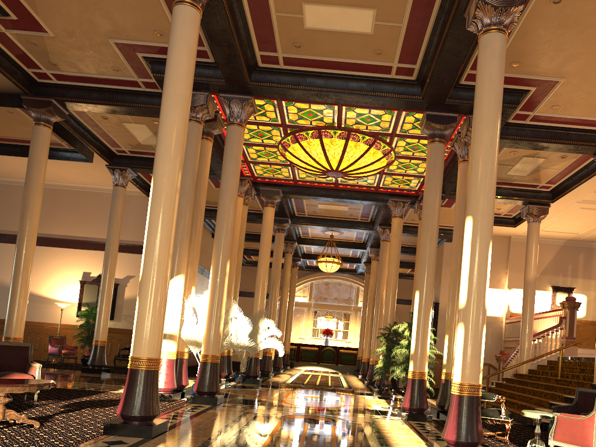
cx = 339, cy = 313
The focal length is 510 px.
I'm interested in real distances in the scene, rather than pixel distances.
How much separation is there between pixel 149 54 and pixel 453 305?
748 centimetres

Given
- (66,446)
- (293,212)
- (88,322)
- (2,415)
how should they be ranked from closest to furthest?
(66,446), (2,415), (88,322), (293,212)

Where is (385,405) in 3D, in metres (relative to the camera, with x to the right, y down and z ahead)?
(1.11, 2.12, 11.64)

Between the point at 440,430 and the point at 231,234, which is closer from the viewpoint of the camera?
the point at 440,430

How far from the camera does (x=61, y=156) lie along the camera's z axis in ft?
46.8

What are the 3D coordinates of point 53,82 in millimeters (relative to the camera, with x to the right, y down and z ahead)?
(-5908, -4735, 10385)

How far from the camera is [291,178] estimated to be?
49.9ft

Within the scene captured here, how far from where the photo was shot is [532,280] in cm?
1481

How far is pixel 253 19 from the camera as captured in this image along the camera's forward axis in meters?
7.88

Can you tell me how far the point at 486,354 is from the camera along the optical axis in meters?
20.3

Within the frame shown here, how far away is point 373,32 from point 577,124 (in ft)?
16.5

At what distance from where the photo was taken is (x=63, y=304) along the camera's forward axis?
16.9 m

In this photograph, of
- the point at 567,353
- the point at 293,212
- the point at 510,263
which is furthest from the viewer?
the point at 510,263

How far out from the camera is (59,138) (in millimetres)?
13524

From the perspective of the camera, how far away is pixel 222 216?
9.61m

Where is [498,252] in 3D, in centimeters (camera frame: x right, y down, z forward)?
(650, -250, 2059)

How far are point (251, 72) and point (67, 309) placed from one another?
40.6 feet

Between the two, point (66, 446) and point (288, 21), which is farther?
point (288, 21)

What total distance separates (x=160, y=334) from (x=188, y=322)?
3846mm

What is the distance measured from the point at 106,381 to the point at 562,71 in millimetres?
11459

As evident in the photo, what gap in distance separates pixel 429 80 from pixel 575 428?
6.15 meters

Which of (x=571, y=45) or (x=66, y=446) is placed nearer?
(x=66, y=446)

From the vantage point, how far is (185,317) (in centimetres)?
1002
